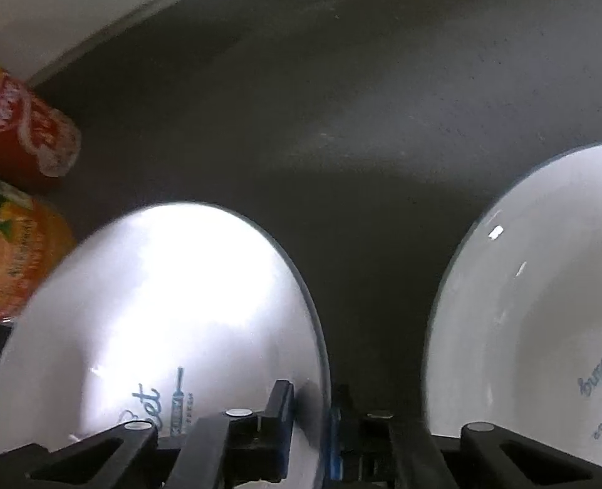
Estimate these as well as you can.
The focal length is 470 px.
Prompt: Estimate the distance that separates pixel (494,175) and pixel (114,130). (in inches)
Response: 9.6

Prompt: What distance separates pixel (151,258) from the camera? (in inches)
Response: 7.6

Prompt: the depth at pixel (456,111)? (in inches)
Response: 8.4

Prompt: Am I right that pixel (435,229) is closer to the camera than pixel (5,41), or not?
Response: Yes.

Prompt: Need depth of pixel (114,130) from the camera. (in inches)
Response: 11.8

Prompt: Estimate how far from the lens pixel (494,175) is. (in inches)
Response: 7.7

